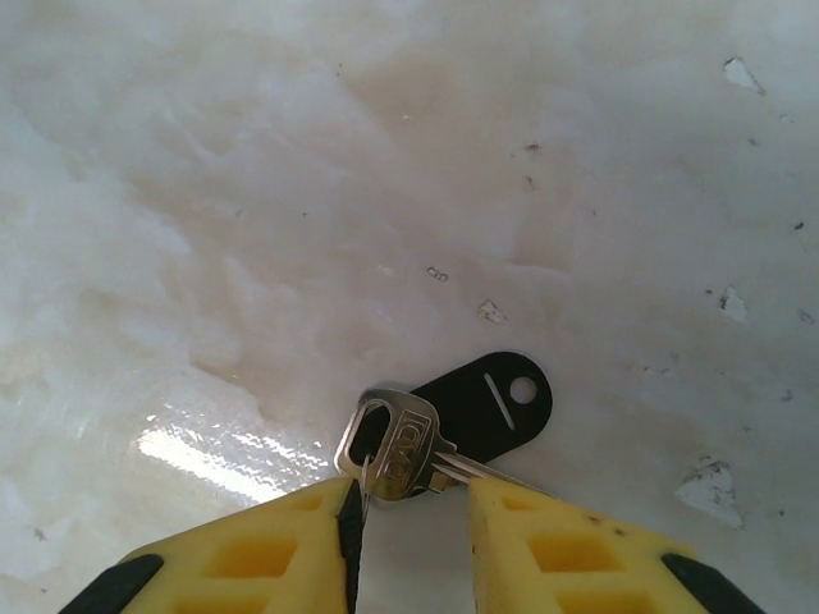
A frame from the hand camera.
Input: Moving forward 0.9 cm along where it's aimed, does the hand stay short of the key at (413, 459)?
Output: yes
